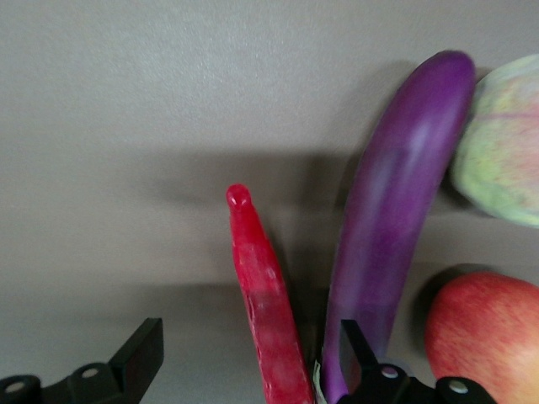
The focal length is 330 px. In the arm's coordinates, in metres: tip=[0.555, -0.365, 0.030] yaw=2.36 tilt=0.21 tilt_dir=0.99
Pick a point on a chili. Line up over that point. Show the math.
Chili: at (265, 316)
Where the gripper would land: (252, 308)
Gap right in the image ≈ 0.007 m
Gap up in the image ≈ -0.004 m
Image right, in the arm's axes = (cos(yaw), sin(yaw)) = (cos(2.36), sin(2.36)) = (-0.710, 0.704)
Image up, in the arm's axes = (-sin(yaw), cos(yaw)) = (-0.704, -0.710)
Move = gap right × image right + gap up × image up = 0.007 × (-0.710, 0.704) + (-0.004) × (-0.704, -0.710) = (-0.002, 0.008) m
New position = tip + move = (0.555, -0.365) + (-0.002, 0.008) = (0.553, -0.357) m
Length of the move = √((-0.002)² + 0.008²) = 0.008 m
Lined up before the move (within 0.02 m)? 0.008 < 0.02, so yes
